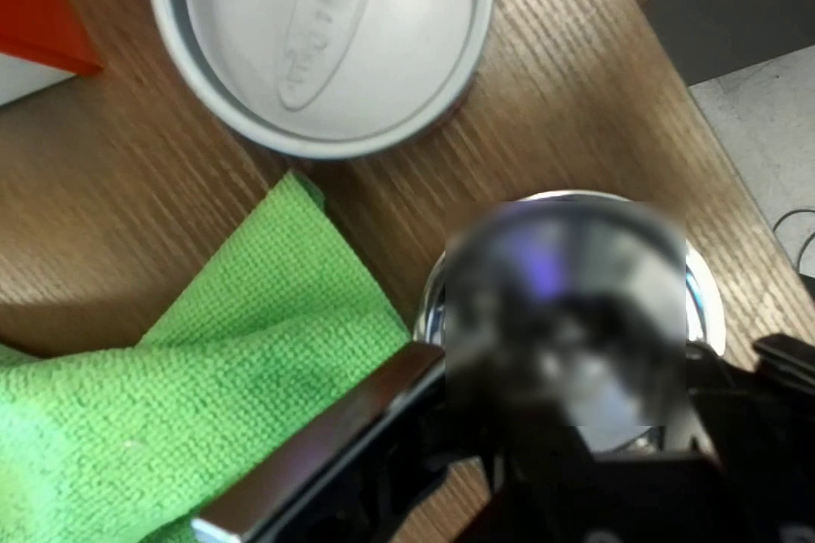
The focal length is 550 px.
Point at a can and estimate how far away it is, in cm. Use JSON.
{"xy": [327, 68], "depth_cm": 11.6}
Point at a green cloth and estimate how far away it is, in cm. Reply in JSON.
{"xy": [221, 399], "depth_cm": 14.2}
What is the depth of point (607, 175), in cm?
17.3
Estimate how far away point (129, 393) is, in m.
0.14
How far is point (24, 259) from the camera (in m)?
0.18
